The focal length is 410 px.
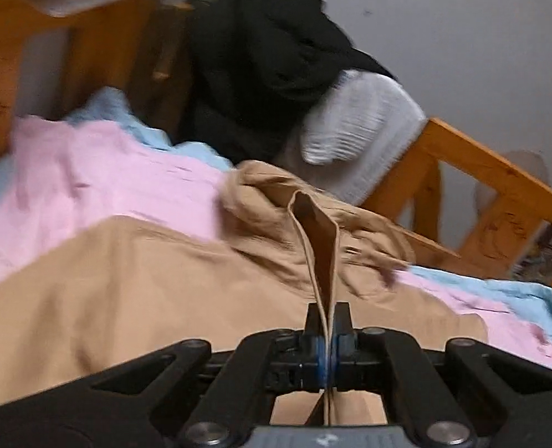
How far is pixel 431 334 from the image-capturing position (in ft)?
1.617

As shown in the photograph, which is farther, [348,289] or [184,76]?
[184,76]

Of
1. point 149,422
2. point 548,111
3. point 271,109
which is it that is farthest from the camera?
point 548,111

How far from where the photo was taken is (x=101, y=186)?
0.426 metres

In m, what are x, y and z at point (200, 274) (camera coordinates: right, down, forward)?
(-0.075, 0.050, 0.403)

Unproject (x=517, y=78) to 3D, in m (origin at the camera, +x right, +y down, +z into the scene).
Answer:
(1.316, -0.812, 1.873)

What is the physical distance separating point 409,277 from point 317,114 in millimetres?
490

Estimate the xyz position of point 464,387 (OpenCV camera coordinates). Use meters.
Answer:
(0.040, 0.036, 0.078)

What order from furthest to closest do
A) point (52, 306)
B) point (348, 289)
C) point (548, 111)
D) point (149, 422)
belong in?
point (548, 111) → point (348, 289) → point (52, 306) → point (149, 422)

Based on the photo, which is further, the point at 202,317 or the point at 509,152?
the point at 509,152

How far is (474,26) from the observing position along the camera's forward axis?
1787 mm

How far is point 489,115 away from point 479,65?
294 mm

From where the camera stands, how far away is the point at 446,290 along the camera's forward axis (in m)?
0.609

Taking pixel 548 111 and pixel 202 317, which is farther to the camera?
pixel 548 111

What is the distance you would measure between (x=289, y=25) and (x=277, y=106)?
174 mm

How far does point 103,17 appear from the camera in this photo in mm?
497

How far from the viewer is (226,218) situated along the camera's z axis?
0.484m

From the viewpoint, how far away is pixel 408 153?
23.89 inches

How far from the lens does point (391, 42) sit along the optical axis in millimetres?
1902

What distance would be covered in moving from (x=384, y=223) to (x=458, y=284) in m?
0.174

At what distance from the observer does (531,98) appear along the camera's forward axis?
1913mm

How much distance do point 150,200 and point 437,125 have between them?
1.390 ft

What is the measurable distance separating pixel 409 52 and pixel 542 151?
1020 millimetres
